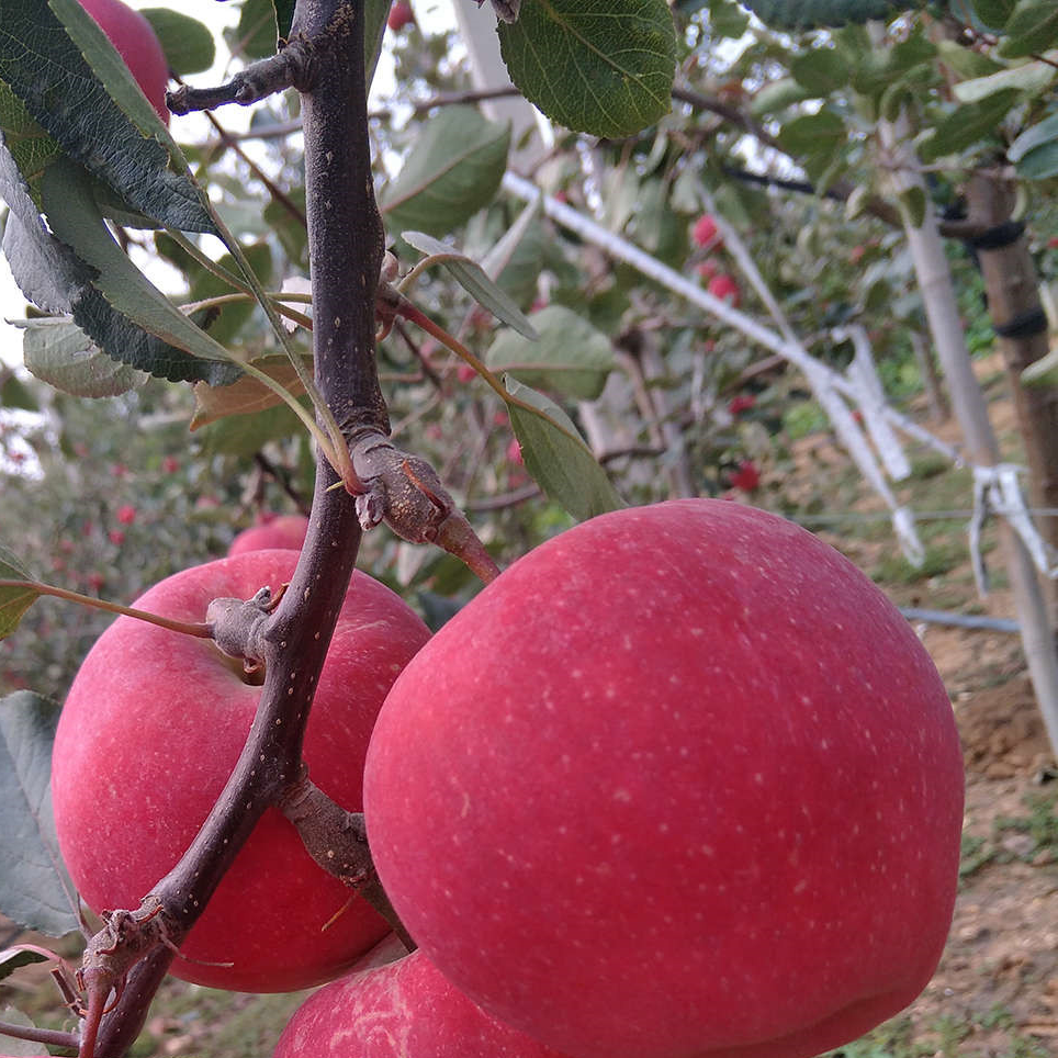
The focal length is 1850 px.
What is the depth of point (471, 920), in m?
0.261
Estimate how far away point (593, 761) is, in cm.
25.2
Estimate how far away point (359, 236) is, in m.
0.290
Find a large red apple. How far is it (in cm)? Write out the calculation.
Location: (673, 796)
Endpoints: (378, 731), (957, 856)
Span in pixels = sqrt((957 - 378)^2 + (856 - 731)^2) = 592 px
Physical span ≈ 8.2 cm
Distance = focal length * physical span / span in pixels = 1850 * 8.2 / 592 = 25.6 cm
